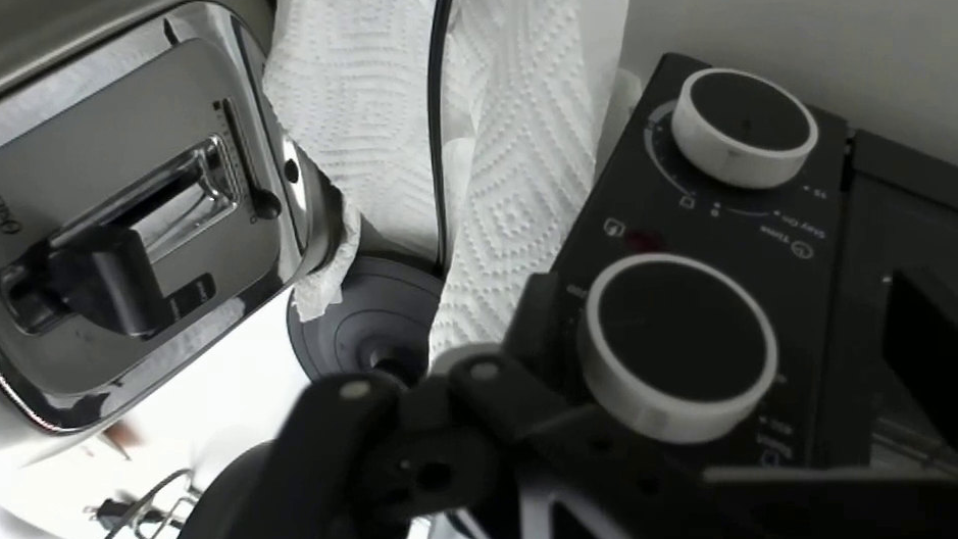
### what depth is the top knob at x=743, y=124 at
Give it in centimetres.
Around 21.5cm.

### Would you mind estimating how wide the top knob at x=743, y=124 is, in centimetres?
I'd say 4.0cm.

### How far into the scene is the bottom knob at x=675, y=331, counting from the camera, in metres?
It's 0.158m away.

